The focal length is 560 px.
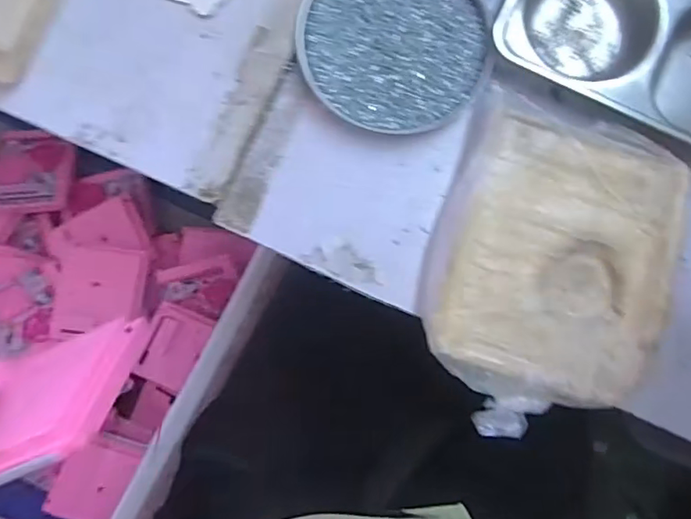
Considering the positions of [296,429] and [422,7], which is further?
[296,429]

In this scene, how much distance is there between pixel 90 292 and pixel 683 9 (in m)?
0.952

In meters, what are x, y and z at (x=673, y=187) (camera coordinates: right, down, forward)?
(0.227, -0.049, 0.357)

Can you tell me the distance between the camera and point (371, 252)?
0.412m

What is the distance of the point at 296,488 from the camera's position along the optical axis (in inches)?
18.04

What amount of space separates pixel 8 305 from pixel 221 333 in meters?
0.532

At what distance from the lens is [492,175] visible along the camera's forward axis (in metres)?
0.373

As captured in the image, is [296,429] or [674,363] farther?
[296,429]

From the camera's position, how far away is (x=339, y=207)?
414mm

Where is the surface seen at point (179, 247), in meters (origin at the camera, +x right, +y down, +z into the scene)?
(-0.294, -0.027, 1.082)

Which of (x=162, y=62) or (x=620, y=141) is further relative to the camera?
(x=162, y=62)

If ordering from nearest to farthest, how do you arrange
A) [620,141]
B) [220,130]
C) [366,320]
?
[620,141] < [220,130] < [366,320]

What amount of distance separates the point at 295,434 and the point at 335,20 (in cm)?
32.1

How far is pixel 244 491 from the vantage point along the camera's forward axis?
0.470 meters

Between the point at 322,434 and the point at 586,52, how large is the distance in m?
0.363

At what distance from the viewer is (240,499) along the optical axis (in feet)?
1.542

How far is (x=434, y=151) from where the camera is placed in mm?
405

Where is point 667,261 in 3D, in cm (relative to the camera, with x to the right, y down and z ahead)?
(21.9, 0.1, 35.5)

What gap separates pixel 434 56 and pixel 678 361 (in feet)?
0.945

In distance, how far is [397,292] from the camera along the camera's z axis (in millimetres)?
407

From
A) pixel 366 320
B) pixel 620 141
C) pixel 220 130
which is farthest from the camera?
pixel 366 320

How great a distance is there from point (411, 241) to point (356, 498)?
0.655ft

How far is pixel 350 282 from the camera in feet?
1.355
